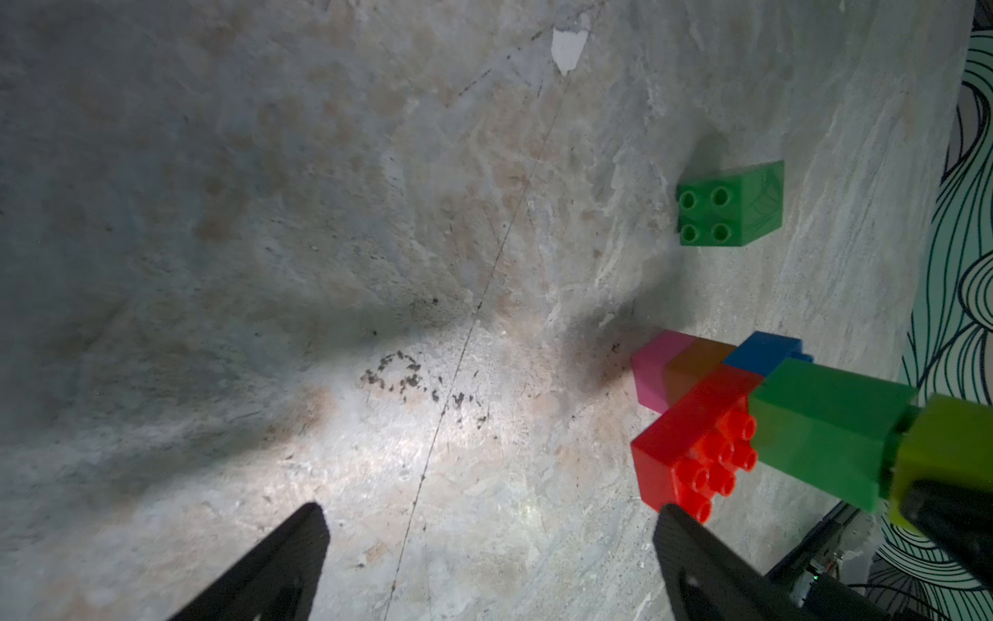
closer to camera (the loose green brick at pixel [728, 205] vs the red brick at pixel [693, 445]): the red brick
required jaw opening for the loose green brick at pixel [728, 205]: 1.3 in
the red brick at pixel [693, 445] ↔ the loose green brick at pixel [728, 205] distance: 4.4 in
